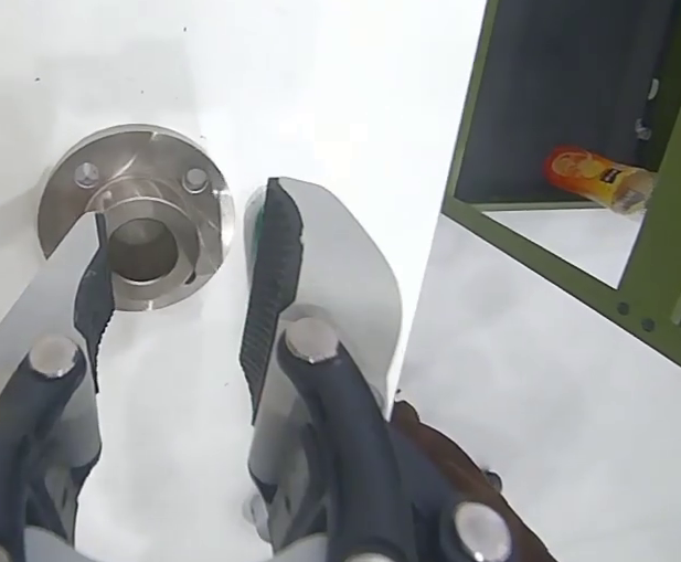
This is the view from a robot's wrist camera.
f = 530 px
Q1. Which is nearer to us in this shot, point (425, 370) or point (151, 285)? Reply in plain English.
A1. The nearer to the camera, of point (425, 370) and point (151, 285), is point (151, 285).

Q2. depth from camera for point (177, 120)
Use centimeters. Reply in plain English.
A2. The camera is separated from point (177, 120) by 13.6 centimeters.

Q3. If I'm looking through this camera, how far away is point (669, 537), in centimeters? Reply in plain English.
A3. From the lens, point (669, 537) is about 187.7 centimeters away.

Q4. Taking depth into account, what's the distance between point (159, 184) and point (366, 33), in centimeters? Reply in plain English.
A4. Measured point to point, point (159, 184) and point (366, 33) are 7.1 centimeters apart.

